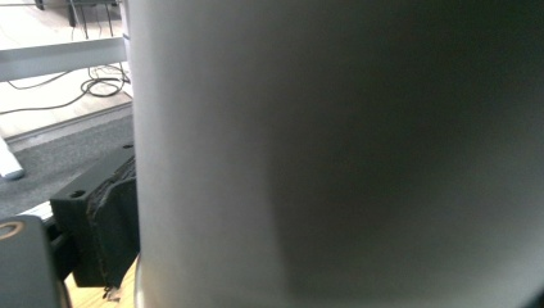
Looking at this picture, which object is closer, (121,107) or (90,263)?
(90,263)

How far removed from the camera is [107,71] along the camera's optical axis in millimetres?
2026

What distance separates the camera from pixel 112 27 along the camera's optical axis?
249.8cm

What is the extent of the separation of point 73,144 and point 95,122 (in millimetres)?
207

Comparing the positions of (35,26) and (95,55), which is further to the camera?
(35,26)

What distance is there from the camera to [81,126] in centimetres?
151.0

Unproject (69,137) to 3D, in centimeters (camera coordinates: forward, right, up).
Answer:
(142.4, -104.1, 8.4)

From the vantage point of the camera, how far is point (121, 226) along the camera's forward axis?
0.237 ft

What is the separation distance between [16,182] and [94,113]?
58.1 cm

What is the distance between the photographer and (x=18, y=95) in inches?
64.07

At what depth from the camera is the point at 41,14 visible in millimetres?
2646

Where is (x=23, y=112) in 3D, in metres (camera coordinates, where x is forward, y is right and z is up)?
(1.522, -1.368, 0.231)

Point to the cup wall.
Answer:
(334, 154)

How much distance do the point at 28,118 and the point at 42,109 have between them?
99 mm

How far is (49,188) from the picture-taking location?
116.3 cm

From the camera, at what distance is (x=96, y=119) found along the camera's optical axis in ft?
5.179

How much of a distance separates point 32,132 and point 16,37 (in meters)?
1.340
